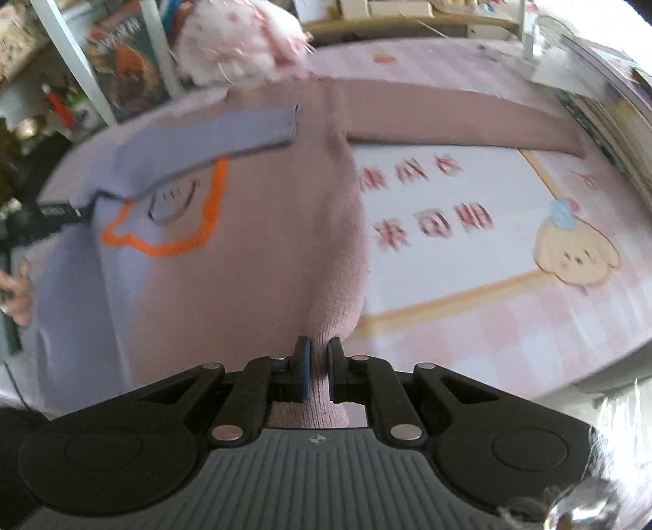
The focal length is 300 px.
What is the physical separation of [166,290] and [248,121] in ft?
0.711

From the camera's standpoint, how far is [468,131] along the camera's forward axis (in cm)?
25.7

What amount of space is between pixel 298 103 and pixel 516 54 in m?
0.429

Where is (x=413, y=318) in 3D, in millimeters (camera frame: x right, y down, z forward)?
(62, 30, 187)

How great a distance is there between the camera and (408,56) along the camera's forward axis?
382 millimetres

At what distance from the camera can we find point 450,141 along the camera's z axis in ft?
0.847

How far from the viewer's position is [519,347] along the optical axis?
0.527 feet

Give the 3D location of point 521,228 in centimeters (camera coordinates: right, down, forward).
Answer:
(16.3, -3.5, 20.1)

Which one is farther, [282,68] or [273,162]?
[282,68]

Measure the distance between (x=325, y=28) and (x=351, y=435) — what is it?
2.037 feet

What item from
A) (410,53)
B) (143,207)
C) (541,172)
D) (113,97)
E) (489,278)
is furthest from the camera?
(113,97)

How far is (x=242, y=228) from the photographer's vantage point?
0.713 feet

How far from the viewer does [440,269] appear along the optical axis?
0.200 m

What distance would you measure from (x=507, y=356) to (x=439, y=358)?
0.154ft

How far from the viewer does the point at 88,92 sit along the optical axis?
16.72 inches

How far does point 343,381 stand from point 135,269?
0.752 feet

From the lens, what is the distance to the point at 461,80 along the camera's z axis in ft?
1.063

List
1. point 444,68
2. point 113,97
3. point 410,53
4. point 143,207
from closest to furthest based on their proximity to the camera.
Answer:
point 143,207 < point 444,68 < point 410,53 < point 113,97

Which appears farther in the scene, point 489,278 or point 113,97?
point 113,97

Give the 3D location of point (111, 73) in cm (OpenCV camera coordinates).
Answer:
(-40.4, -39.1, 40.0)

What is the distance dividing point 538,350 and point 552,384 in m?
0.026

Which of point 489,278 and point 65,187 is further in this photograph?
point 65,187

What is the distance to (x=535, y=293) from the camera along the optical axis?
17.4 cm
